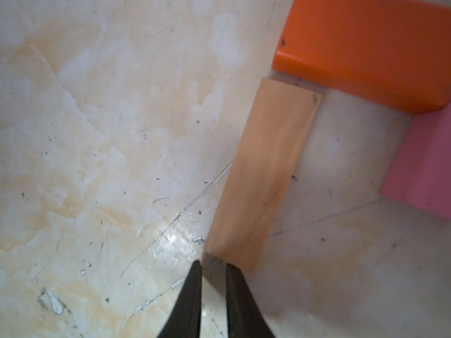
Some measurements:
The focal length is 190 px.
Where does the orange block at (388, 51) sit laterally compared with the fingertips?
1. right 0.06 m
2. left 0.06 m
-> 1.
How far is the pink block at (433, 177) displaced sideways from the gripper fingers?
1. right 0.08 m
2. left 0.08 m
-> 1.
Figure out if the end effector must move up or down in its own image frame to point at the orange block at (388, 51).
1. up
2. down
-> 1.
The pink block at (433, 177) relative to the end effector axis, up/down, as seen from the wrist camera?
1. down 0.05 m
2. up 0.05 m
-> 2.
